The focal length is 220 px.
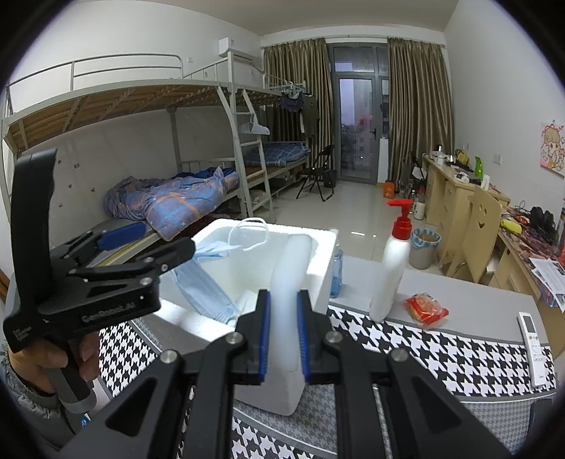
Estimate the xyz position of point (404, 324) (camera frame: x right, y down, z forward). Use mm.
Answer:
(203, 141, 303)

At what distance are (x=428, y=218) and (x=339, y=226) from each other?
112.8 centimetres

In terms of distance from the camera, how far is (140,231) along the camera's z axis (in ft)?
0.647

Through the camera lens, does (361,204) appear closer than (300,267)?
No

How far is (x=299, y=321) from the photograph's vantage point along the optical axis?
10.1 centimetres

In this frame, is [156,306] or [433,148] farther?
[433,148]

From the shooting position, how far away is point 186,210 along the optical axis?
1.327m

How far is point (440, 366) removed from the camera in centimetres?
21.7

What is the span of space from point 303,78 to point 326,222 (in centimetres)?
269.5

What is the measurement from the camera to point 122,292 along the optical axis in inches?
3.65

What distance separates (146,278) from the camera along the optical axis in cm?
10.6

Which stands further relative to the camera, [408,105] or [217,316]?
[408,105]

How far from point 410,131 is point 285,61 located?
251.5cm

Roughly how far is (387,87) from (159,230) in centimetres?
379.6

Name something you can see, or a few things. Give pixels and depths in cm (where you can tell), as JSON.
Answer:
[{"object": "box", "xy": [320, 247], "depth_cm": 22.9}, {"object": "white remote control", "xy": [535, 350]}, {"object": "red-wrapped snack packet", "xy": [426, 307], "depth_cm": 29.7}, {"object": "blue-liquid bottle", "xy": [337, 272]}, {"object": "mask", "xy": [205, 286], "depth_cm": 20.2}]

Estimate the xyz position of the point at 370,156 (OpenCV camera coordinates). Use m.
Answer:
(1.533, -1.464, 3.364)

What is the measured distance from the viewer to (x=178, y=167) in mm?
2338

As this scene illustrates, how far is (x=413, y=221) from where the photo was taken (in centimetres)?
228.1
